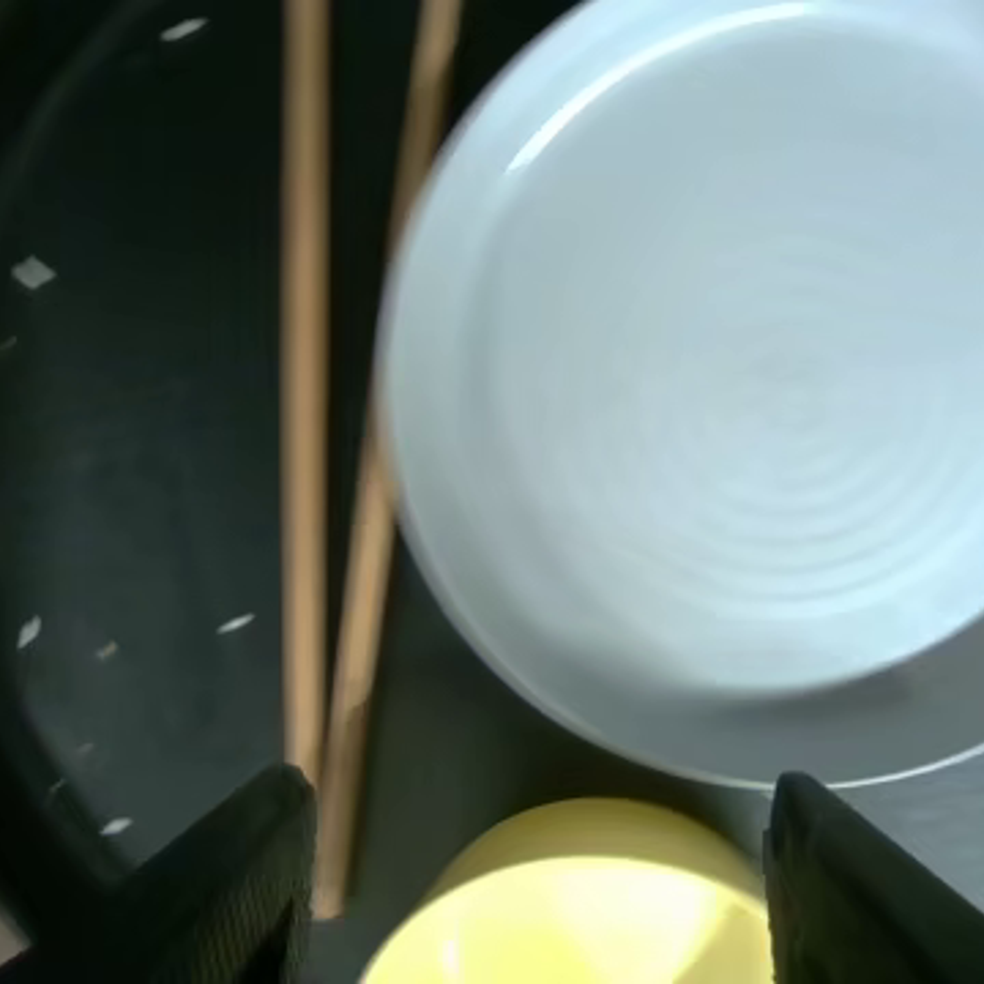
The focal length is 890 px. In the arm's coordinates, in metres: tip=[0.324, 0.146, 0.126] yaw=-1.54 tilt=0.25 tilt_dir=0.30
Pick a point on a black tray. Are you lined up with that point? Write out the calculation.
Black tray: pixel (58, 427)
Spot straight below the gripper: (571, 533)
Error right in the image ≈ -0.133 m
Error up in the image ≈ 0.025 m
Image right, in the arm's axes = (cos(yaw), sin(yaw)) = (cos(-1.54), sin(-1.54)) = (0.031, -1.000)
Image up, in the arm's axes = (-sin(yaw), cos(yaw)) = (1.000, 0.031)
Move = error right * image right + error up * image up = -0.133 * (0.031, -1.000) + 0.025 * (1.000, 0.031) = (0.021, 0.134) m
Goal = tip + move = (0.324, 0.146) + (0.021, 0.134) = (0.345, 0.280) m
Distance to move = sqrt(0.021^2 + 0.134^2) = 0.136 m
Lined up (within 0.02 m)? 0.136 >= 0.02, so no
